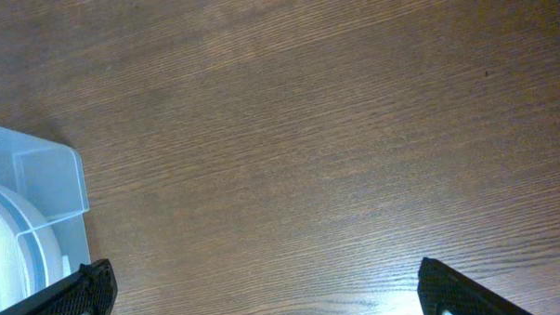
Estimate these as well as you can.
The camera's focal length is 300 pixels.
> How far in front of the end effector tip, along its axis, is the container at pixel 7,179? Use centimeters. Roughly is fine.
21 centimeters
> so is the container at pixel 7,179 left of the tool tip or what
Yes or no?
yes
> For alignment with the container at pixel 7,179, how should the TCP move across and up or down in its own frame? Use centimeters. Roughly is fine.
left by 27 centimeters and down by 8 centimeters
